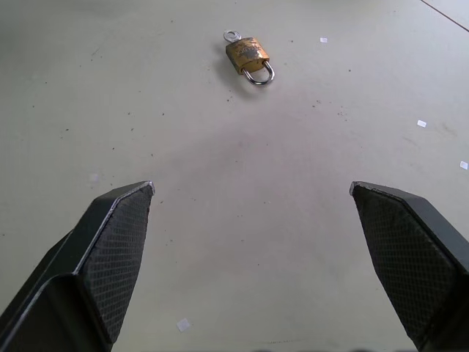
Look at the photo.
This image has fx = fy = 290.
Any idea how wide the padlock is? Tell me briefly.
Side to side, the width of the padlock is about 1.0 inches.

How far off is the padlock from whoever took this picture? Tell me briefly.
In camera coordinates, the padlock has a depth of 8.0 inches.

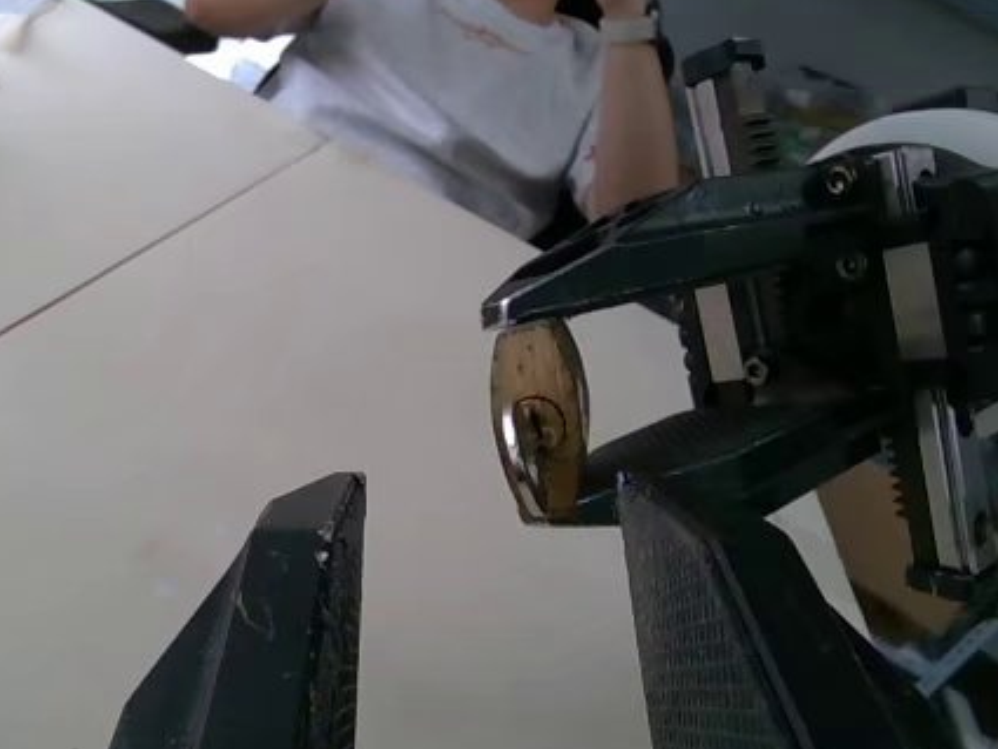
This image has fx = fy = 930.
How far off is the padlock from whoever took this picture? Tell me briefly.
In camera coordinates, the padlock has a depth of 4.6 inches.

